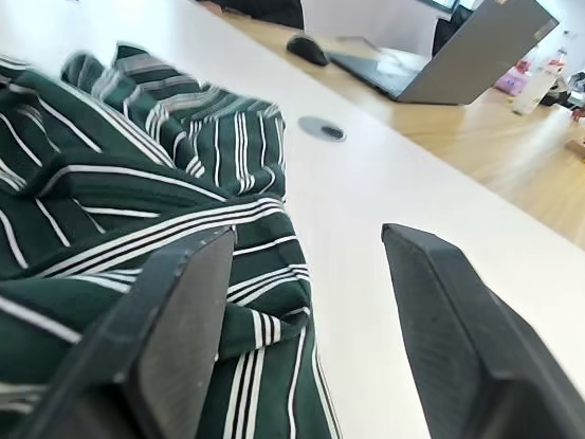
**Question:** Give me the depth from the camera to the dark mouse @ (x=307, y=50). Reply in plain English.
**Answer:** Its depth is about 628 mm.

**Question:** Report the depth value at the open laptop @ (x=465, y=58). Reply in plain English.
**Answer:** It's about 598 mm away.

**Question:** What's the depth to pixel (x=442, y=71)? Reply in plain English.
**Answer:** Roughly 594 mm.

